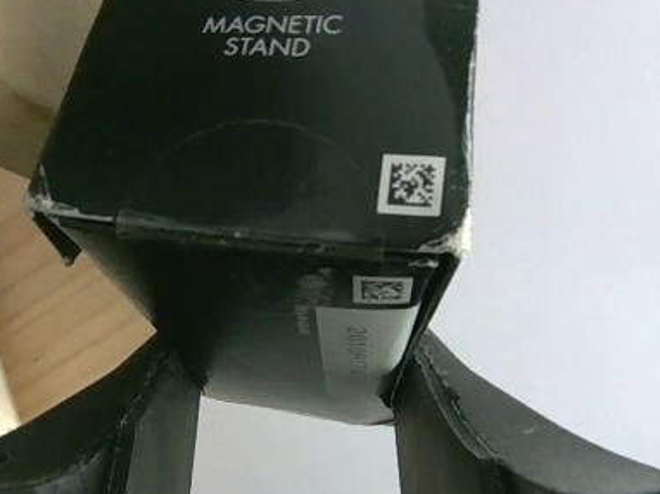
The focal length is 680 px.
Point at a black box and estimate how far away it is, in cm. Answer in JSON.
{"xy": [256, 154], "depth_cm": 7.5}
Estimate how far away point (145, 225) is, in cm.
7.4
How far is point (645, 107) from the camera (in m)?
0.465
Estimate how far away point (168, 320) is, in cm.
10.5
